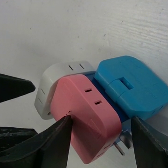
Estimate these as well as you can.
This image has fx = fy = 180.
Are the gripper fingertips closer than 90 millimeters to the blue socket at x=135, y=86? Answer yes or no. yes
